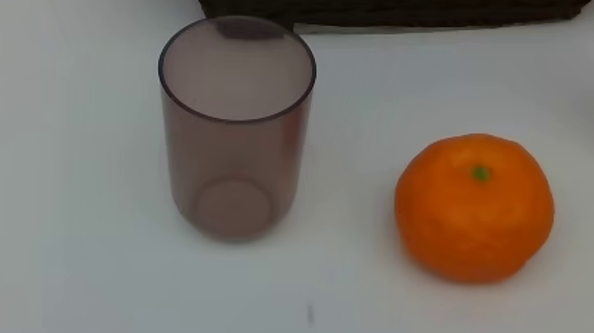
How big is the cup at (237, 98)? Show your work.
Physical size ≈ 11.2 cm
Opposite edges: (237, 16), (237, 243)
Size in the image = 243 − 16 = 227 px
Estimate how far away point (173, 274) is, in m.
0.433
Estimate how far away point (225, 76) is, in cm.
42.0
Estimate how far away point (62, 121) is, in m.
0.490
